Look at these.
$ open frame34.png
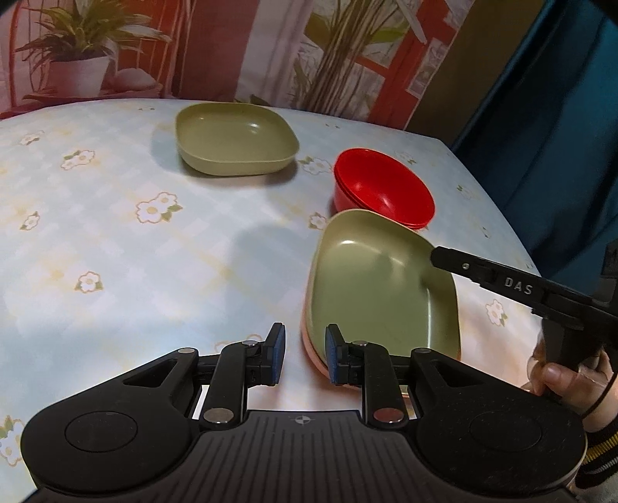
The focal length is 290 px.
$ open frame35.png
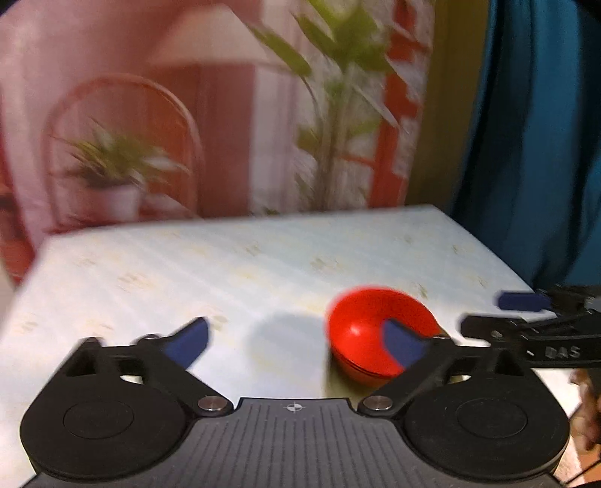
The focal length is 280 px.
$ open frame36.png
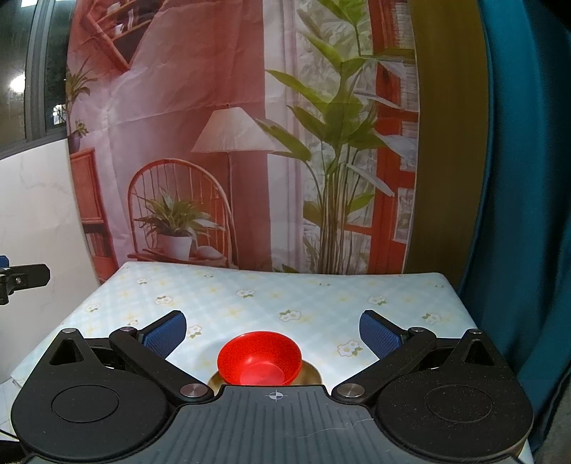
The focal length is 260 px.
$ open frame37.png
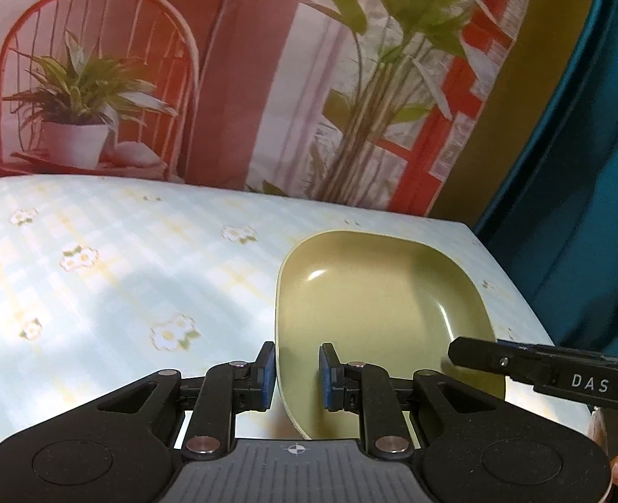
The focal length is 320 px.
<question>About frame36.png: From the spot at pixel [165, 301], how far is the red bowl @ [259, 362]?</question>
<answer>~32.4 cm.</answer>
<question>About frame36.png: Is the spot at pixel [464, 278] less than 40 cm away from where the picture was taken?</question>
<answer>No.</answer>
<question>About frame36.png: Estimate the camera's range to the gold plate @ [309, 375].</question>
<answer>~35.4 cm.</answer>
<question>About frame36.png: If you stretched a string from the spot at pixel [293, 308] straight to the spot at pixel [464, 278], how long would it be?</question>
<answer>~59.3 cm.</answer>
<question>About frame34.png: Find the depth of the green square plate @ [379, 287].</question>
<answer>~21.7 cm.</answer>
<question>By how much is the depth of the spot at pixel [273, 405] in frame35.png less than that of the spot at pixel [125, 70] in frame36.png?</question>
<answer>57.6 cm.</answer>
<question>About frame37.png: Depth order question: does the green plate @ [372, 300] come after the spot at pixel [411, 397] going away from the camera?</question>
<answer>Yes.</answer>
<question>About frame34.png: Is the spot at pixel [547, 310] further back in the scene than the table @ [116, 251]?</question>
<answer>No.</answer>
